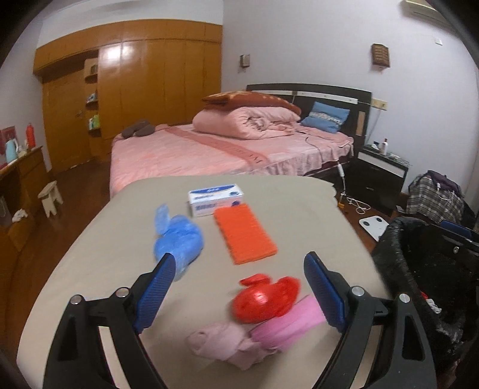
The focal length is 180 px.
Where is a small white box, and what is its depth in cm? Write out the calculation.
Location: (205, 200)
Edges: (190, 204), (243, 196)
Size in the image = √((243 - 190)² + (204 - 196)²) = 54 px
Actual size ≈ 10.1 cm
Distance from the camera = focal length × actual size / size in the image = 180 × 10.1 / 54 = 33.7 cm
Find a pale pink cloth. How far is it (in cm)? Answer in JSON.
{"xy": [245, 122], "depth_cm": 108.7}
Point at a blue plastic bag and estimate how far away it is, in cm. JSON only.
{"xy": [182, 239], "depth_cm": 23.7}
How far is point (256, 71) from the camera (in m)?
2.277
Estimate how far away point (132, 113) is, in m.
2.352
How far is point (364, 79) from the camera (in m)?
1.200
